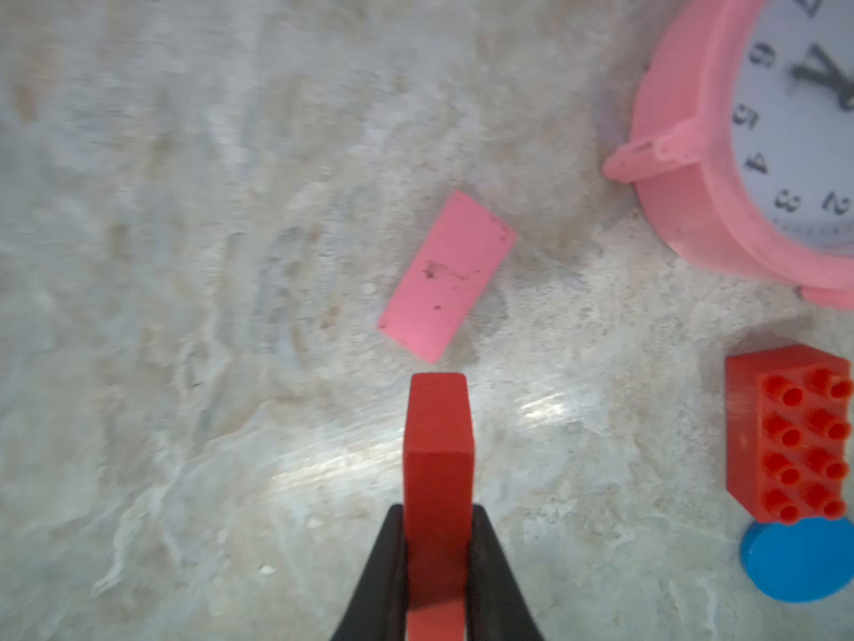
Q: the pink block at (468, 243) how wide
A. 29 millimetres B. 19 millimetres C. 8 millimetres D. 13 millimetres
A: A
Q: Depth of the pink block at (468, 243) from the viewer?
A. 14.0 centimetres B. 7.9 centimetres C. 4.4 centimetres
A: A
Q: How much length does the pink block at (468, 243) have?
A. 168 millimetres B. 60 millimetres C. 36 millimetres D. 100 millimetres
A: B
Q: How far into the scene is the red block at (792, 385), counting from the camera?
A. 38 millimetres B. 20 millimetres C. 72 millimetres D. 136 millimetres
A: D
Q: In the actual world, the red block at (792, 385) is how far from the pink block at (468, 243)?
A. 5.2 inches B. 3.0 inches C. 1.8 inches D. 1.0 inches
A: A
